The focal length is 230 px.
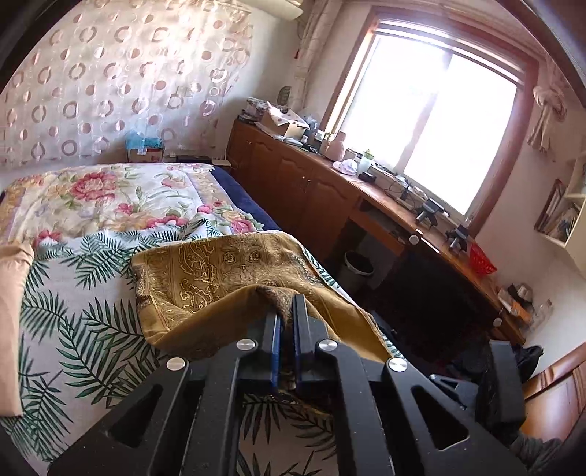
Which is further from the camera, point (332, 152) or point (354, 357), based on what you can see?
point (332, 152)

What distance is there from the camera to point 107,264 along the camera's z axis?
24.9cm

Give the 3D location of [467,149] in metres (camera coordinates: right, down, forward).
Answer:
(1.210, -0.651, 1.056)

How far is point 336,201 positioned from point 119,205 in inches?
45.07

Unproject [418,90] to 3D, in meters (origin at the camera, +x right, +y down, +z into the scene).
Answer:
(0.973, -1.154, 1.162)

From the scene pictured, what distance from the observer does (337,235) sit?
1.35m

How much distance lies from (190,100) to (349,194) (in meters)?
1.49

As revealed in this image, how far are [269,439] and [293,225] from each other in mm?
1461

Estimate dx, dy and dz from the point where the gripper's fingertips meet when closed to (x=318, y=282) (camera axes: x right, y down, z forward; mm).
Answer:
(47, 19, 205)

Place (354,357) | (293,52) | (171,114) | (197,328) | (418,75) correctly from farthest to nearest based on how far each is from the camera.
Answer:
(293,52), (171,114), (418,75), (197,328), (354,357)

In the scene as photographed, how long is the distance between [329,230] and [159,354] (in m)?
1.27

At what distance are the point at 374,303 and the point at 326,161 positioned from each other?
101.9cm

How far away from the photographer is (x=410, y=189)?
131.9cm

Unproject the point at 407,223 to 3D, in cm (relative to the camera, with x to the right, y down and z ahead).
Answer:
(62.6, -12.2, 105.5)

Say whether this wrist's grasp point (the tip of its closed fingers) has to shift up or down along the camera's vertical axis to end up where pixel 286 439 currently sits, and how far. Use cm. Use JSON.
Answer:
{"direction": "down", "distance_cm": 16.8}

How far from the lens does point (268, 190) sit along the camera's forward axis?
67.23 inches

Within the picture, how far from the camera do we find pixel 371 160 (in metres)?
1.46

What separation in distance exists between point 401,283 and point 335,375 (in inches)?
29.67

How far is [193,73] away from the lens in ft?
4.28

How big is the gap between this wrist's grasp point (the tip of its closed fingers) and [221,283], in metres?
0.18

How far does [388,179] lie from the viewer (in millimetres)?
1405

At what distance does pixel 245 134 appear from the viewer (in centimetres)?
180.0

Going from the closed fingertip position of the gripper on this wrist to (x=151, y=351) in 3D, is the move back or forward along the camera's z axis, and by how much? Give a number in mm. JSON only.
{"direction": "forward", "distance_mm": 67}

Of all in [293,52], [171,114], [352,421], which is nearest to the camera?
[352,421]

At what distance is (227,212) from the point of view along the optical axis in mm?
956

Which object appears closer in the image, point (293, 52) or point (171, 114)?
point (171, 114)
